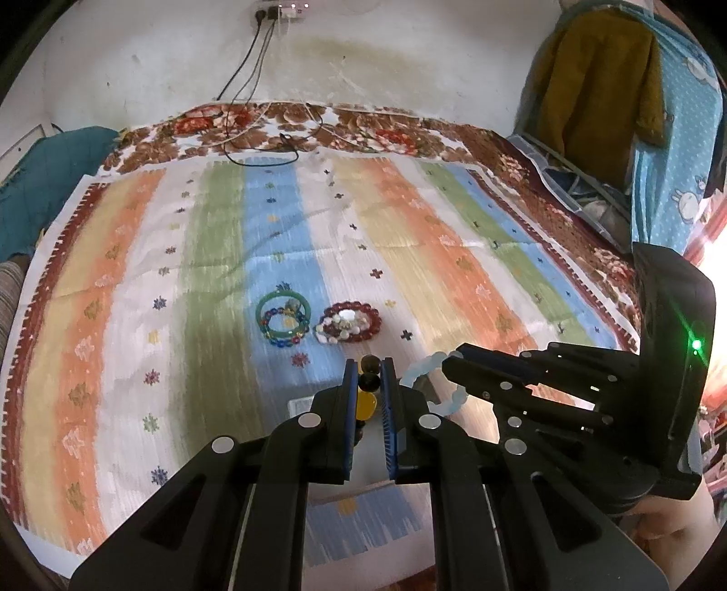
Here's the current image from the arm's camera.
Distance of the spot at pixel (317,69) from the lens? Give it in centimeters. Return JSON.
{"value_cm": 71.4}
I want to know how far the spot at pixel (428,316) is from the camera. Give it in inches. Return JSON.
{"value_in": 16.0}
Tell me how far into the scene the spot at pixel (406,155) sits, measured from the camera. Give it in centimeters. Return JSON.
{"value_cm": 81.5}
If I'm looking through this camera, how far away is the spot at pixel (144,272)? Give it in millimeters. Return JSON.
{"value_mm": 332}
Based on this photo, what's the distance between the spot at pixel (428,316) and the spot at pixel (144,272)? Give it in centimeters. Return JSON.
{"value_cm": 44.9}
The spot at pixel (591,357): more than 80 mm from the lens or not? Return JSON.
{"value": true}
